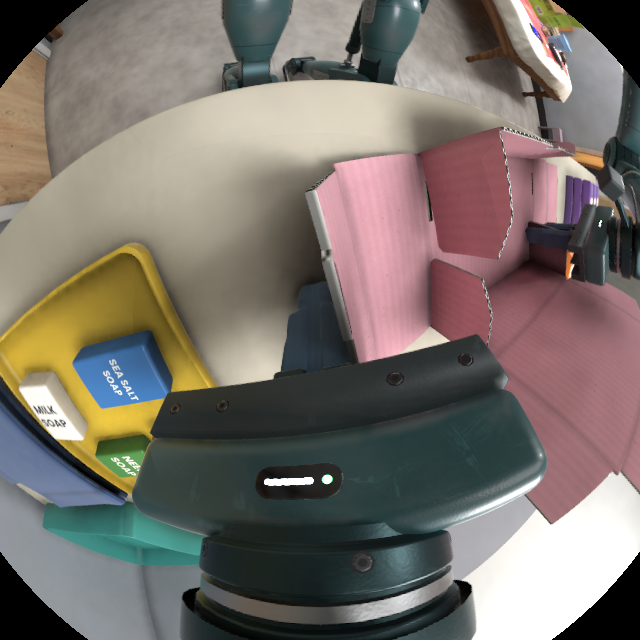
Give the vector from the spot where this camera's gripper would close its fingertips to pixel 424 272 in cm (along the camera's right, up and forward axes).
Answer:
(8.8, 2.5, 3.0)

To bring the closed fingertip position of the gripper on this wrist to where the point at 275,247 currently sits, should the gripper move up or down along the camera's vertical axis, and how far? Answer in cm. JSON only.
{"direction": "up", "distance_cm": 2.8}

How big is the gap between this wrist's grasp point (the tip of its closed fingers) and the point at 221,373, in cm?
8.8

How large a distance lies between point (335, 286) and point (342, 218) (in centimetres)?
4.7

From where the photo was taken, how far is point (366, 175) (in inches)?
4.70

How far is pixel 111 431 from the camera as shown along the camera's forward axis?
13.6 cm

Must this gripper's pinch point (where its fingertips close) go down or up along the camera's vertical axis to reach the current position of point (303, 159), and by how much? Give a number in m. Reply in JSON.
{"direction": "up", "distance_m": 0.077}

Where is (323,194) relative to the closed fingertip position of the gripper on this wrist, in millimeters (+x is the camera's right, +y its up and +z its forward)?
(2, 20, -93)

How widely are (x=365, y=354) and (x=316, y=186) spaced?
3.06 inches

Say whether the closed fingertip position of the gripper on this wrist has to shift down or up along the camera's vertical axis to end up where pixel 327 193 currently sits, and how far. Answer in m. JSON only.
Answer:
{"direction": "up", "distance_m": 0.024}

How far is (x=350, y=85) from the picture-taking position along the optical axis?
0.10 m

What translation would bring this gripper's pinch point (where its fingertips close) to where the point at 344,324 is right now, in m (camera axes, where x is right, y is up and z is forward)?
(0.008, -0.016, -0.082)

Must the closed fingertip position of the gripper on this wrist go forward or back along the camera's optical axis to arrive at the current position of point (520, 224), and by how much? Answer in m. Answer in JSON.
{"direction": "forward", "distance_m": 0.064}

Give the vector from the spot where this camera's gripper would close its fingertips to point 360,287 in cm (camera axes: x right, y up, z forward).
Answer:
(2.4, 0.3, -2.2)

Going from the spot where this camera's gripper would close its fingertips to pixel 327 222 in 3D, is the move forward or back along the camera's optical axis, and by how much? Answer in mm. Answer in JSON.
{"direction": "back", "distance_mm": 94}

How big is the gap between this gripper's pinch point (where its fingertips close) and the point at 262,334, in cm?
4.5

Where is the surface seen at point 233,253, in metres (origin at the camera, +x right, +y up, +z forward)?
(-0.049, 0.038, 0.126)

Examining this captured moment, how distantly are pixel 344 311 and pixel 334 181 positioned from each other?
0.201 feet

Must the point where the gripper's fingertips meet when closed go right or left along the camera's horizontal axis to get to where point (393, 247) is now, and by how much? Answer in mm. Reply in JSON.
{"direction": "right", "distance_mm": 51}

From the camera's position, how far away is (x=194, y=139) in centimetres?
8.7
